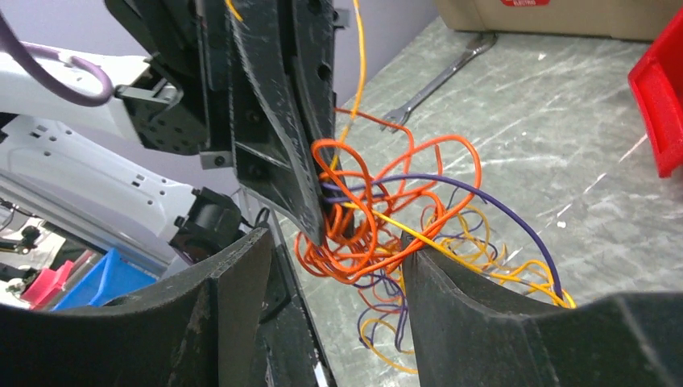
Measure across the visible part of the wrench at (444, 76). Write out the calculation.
Real size: about 20.7 cm
Opposite edges: (391, 122), (494, 34)
Size in the image = sqrt((494 - 391)^2 + (122 - 34)^2) = 135 px
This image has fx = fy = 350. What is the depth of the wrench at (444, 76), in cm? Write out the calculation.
Distance = focal length * real size / size in the image = 350 * 20.7 / 135 = 53.7 cm
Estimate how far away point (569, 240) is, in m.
0.29
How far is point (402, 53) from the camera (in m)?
0.71
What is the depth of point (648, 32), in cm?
34.6
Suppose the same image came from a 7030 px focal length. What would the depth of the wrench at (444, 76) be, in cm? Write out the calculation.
Distance = focal length * real size / size in the image = 7030 * 20.7 / 135 = 1077.9 cm
